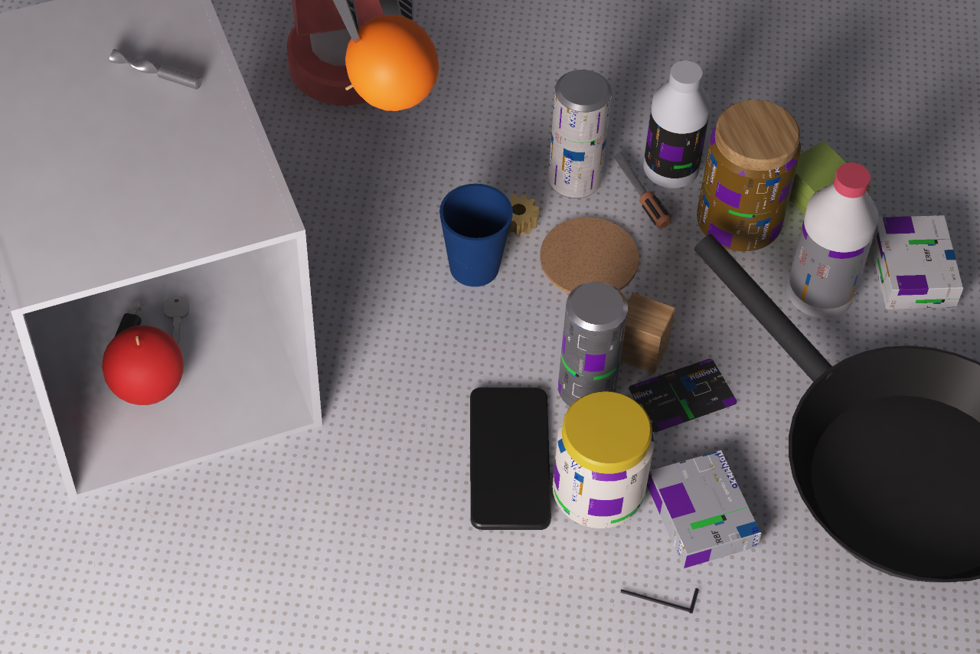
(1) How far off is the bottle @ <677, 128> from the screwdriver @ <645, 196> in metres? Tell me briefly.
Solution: I get 0.08 m.
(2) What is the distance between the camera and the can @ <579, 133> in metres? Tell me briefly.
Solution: It's about 1.76 m away.
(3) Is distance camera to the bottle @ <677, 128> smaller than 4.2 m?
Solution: Yes.
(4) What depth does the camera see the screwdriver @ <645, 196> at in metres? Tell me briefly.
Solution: Somewhere near 1.82 m.
